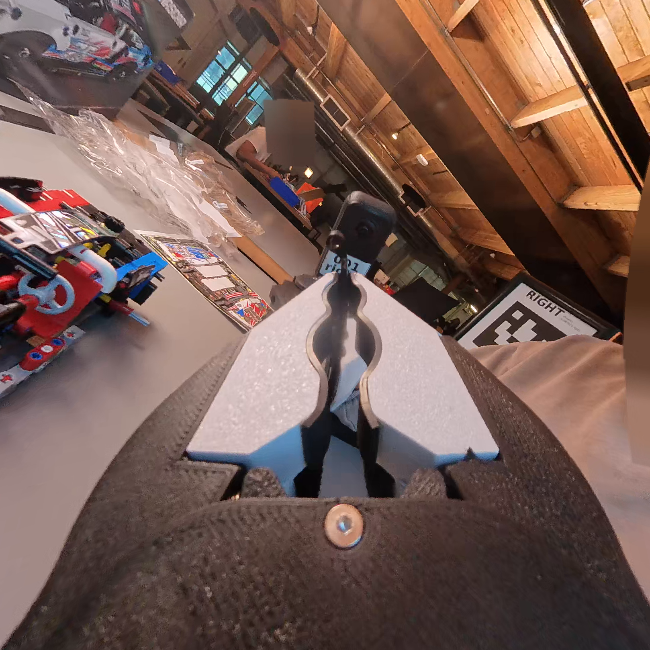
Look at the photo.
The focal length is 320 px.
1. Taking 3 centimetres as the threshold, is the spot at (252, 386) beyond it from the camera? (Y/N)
Y.
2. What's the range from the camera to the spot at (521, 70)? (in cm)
About 311.9 centimetres.
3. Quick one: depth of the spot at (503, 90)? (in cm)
About 337.1 centimetres.
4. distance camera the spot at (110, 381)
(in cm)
About 22.7 centimetres.
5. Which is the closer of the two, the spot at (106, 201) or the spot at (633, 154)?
The spot at (106, 201).
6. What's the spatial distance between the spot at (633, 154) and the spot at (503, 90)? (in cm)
About 172.8 centimetres.
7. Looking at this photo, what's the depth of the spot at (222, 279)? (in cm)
About 50.7 centimetres.
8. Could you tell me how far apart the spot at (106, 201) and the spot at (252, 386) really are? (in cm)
About 45.0 centimetres.
